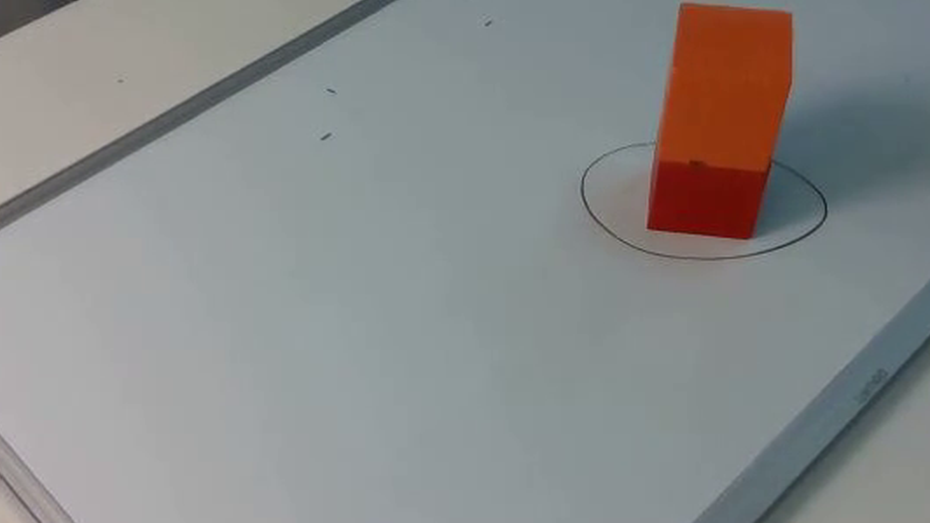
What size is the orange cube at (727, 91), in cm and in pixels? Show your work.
Physical size ≈ 10.7 cm
Edge pixels: (703, 234), (741, 10)
Apparent size = √((741 - 703)² + (234 - 10)²) = 227 px
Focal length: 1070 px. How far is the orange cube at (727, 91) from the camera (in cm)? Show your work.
Distance from the camera = focal length · physical size / apparent size = 1070 · 10.7 / 227 = 50.4 cm
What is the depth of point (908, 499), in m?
0.435
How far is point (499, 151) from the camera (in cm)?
58.3
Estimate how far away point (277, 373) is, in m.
0.490
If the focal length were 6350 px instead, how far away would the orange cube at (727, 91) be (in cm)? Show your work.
Distance from the camera = focal length · physical size / apparent size = 6350 · 10.7 / 227 = 299.3 cm
